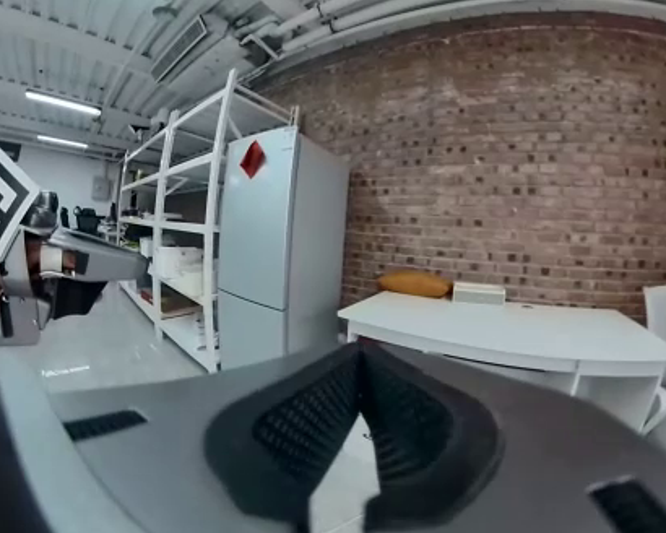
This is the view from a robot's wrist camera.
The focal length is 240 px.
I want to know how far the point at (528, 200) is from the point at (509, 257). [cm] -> approx. 32 cm
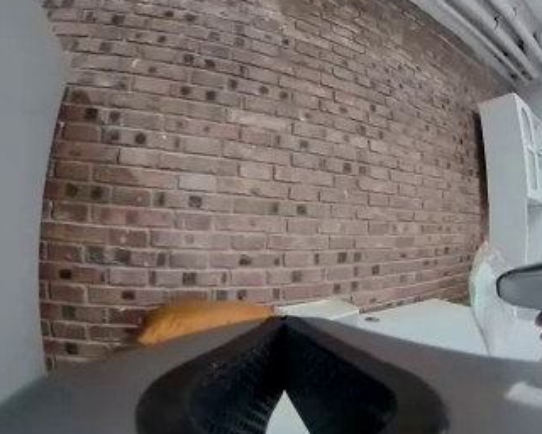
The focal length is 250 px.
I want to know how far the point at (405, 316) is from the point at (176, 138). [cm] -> approx. 108 cm
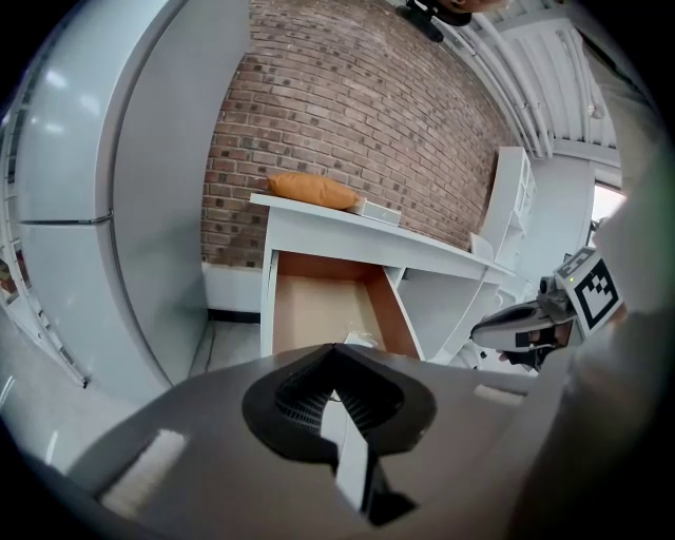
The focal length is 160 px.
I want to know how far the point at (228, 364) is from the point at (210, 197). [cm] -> approx. 81 cm
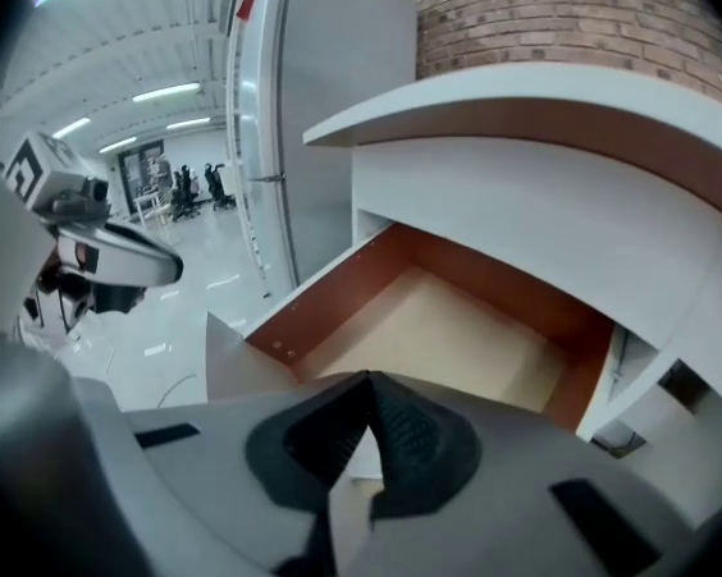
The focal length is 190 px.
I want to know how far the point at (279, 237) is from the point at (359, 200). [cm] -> approx. 38 cm
